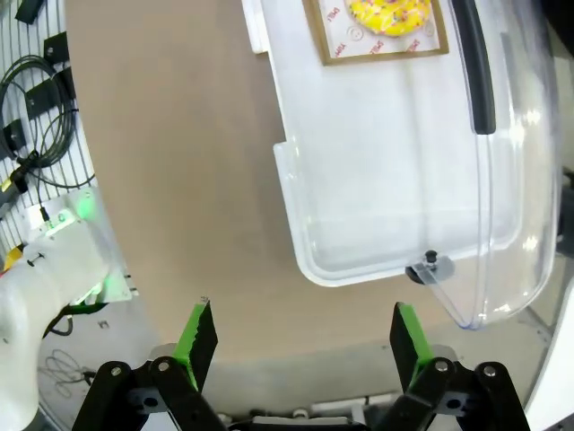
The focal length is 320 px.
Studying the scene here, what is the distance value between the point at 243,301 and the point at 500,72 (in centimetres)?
45.2

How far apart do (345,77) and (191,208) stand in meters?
0.238

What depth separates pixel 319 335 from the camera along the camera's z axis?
45.2 cm

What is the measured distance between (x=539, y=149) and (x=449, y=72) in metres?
0.159

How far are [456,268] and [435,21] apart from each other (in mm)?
294

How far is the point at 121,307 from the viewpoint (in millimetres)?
1428

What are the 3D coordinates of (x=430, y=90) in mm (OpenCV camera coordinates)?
(164, -153, 327)

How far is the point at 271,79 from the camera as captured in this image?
33.6 cm

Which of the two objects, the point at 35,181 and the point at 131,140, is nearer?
the point at 131,140

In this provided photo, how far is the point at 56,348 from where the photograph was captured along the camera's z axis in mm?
1584

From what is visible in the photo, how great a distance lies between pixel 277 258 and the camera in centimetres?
41.0

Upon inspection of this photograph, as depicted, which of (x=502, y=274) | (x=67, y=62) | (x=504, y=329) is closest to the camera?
(x=502, y=274)

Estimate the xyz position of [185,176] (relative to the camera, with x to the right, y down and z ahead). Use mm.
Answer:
(-123, -56, 376)

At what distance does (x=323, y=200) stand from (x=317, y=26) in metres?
0.198

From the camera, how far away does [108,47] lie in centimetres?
32.0

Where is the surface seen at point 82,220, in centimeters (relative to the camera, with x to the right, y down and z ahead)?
(-39.1, -0.6, 53.8)

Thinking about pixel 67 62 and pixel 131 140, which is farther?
pixel 67 62

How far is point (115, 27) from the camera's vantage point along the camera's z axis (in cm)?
31.1

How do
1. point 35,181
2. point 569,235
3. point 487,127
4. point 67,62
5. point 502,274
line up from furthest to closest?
point 569,235 > point 35,181 > point 67,62 > point 502,274 > point 487,127

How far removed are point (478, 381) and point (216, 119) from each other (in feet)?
1.144

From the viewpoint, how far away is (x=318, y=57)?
0.320 meters

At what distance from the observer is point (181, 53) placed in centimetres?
32.6
